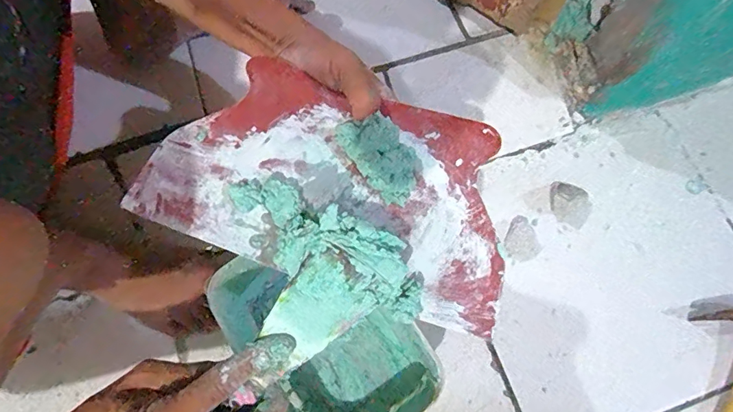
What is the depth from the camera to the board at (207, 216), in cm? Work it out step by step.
Edges: (145, 162), (502, 291)
Physical size across the line of sight ≈ 23.1 cm
Apparent size = √((502 − 145)² + (291 − 162)²) = 380 px
Focal length ≈ 450 px
Distance = focal length × physical size ÷ apparent size = 450 × 23.1 ÷ 380 = 27.4 cm
